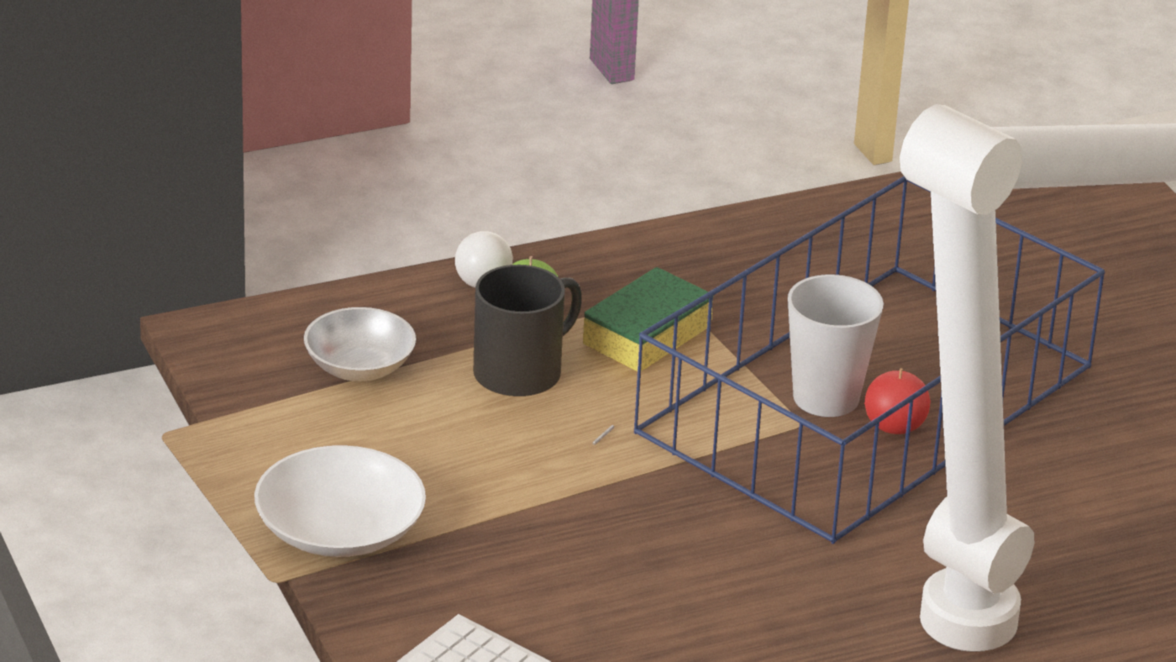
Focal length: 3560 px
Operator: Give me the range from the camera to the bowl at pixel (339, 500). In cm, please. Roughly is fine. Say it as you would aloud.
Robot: Three hundred twenty-one centimetres
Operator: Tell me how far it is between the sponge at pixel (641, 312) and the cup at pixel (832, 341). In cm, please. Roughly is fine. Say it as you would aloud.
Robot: Twenty-two centimetres
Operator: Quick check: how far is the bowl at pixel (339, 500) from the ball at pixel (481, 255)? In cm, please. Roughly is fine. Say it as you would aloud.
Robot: Thirty-seven centimetres
